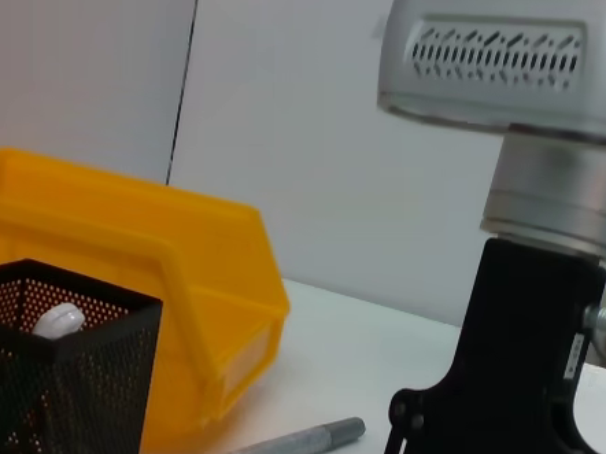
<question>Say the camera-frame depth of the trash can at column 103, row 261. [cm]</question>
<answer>42.4</answer>
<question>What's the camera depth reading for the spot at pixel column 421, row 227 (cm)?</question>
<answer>81.5</answer>
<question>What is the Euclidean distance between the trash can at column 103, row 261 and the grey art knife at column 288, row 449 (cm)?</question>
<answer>14.7</answer>
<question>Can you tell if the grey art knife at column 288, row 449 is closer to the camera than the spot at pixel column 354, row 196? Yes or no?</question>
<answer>yes</answer>
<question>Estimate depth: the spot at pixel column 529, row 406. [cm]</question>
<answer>28.2</answer>
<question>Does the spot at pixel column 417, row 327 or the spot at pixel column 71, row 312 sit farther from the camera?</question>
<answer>spot at pixel column 417, row 327</answer>
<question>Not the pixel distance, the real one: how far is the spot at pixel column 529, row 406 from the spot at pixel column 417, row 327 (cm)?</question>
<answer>49.2</answer>
